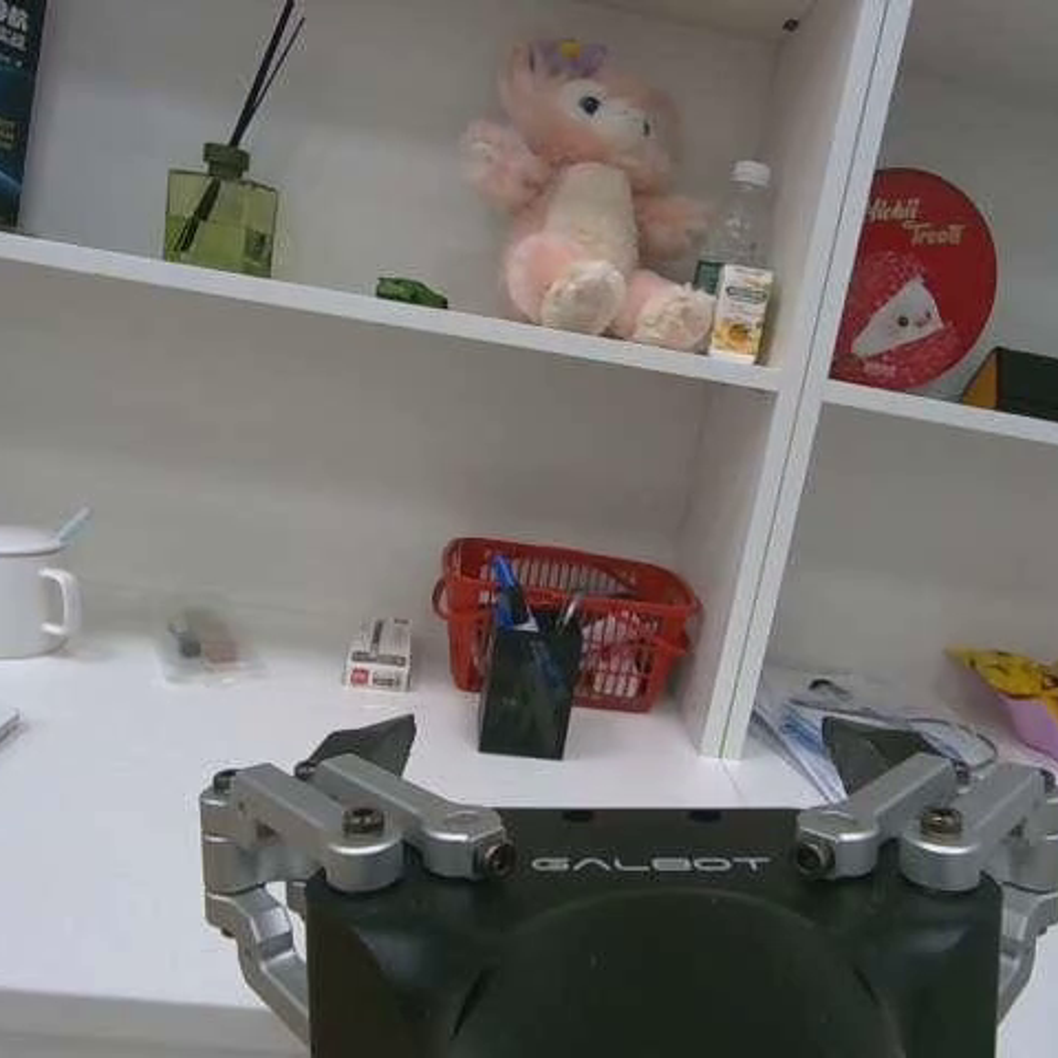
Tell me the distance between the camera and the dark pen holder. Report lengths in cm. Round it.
65 cm
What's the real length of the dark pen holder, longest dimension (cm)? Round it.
11 cm
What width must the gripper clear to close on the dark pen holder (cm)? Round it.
6 cm
